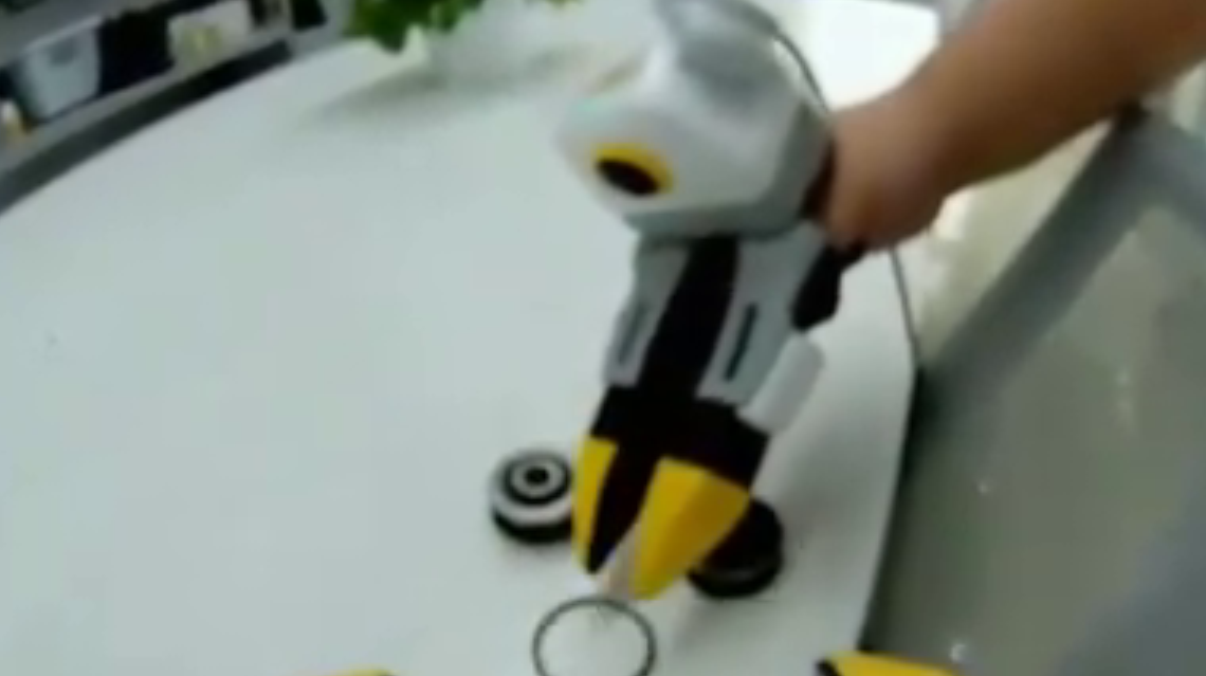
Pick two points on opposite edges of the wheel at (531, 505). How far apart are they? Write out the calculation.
True size ≈ 3.9 cm
Edge pixels: (531, 452), (531, 544)
Size in pixels = 544 - 452 = 92 px
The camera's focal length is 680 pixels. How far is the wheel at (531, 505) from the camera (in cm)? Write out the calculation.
Distance from the camera = focal length · true size / size in pixels = 680 · 3.9 / 92 = 28.8 cm
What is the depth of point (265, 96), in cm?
96.5
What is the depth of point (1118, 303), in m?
0.225
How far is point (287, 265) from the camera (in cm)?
47.5
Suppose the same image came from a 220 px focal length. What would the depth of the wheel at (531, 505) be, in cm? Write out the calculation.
Distance from the camera = focal length · true size / size in pixels = 220 · 3.9 / 92 = 9.3 cm
